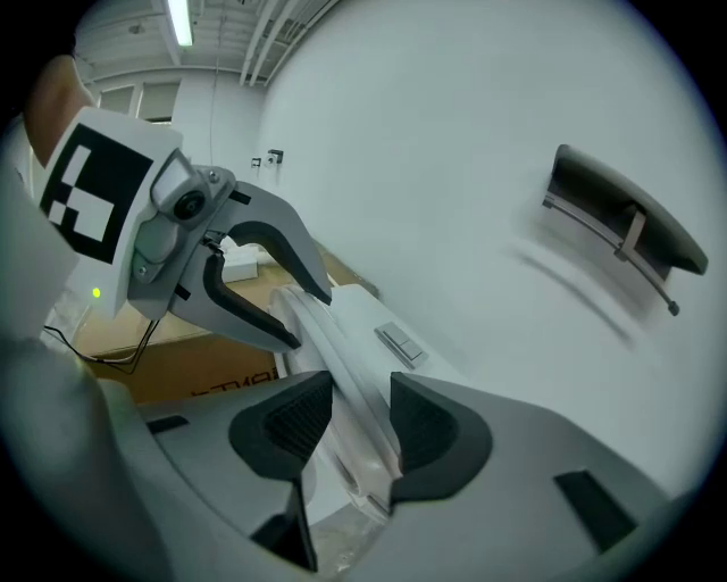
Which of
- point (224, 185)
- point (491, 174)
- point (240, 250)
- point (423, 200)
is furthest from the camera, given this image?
point (240, 250)

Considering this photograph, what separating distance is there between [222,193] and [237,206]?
1.4 cm

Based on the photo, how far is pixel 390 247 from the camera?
0.489 metres

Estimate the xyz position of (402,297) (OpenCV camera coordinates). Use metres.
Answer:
(0.113, 0.017, 0.485)

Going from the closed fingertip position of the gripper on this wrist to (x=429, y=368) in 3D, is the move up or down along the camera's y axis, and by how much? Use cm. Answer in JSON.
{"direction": "down", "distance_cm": 4.8}

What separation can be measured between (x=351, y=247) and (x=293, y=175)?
788 mm

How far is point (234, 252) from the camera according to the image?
462 millimetres

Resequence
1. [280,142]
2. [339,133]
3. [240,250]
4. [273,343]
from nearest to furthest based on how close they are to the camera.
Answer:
[273,343] → [240,250] → [339,133] → [280,142]

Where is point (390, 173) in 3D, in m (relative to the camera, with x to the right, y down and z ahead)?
(0.078, -0.342, 0.438)

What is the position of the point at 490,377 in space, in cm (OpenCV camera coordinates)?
(29.3, 20.0, 32.0)

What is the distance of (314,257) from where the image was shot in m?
0.132

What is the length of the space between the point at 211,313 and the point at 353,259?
54.6 cm

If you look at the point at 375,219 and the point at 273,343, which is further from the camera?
the point at 375,219

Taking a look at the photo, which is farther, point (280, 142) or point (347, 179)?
point (280, 142)

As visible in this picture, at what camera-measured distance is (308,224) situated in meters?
0.860

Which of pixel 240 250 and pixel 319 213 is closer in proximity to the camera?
pixel 240 250

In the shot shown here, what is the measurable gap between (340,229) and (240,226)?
58.9cm

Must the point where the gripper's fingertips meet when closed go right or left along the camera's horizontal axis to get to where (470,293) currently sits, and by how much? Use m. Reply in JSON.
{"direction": "right", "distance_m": 0.242}

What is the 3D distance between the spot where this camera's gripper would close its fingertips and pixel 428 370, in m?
0.140

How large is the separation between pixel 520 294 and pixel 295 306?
380mm

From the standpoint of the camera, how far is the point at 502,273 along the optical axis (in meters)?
0.284

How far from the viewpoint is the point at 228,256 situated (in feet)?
1.412

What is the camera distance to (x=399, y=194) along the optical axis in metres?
0.431

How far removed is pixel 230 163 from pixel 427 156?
3660mm

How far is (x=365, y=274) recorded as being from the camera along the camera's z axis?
58.9 cm

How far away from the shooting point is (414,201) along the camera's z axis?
1.322 ft

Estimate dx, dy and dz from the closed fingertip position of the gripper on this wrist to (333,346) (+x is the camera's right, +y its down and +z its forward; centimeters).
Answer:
(-1.3, -1.7, 0.3)
